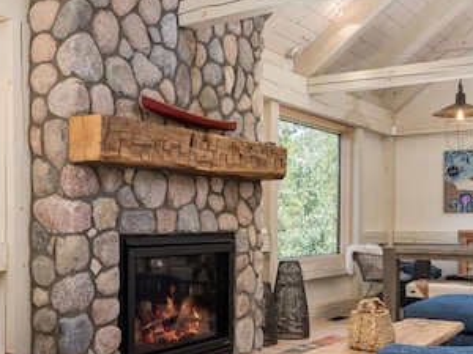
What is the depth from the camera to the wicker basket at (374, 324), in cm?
308.6
